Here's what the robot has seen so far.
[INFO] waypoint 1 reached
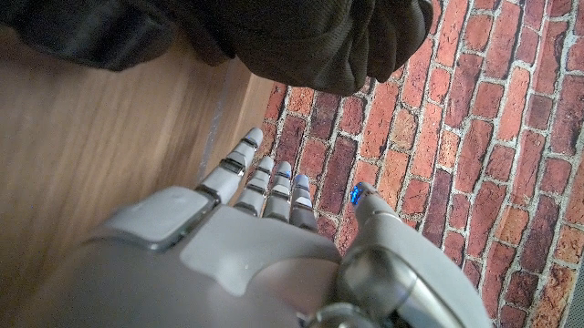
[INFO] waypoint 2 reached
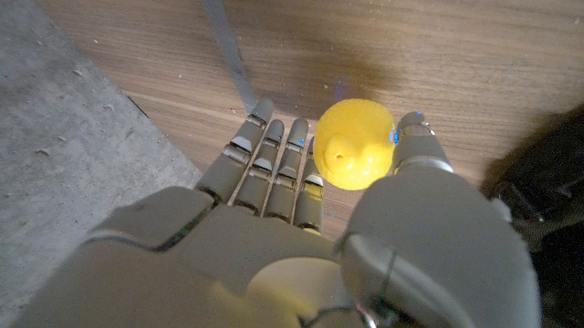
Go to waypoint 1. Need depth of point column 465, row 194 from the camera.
approx. 54.8 cm

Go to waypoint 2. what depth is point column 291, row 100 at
approx. 19.7 cm

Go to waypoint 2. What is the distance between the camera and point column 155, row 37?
approx. 18.7 cm

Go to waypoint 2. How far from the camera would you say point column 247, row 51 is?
approx. 16.7 cm

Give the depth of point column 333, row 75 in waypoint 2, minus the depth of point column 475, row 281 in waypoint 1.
-38.6 cm

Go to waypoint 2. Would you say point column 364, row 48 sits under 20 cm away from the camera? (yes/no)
yes

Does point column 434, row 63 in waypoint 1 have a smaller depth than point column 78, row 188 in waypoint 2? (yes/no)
no

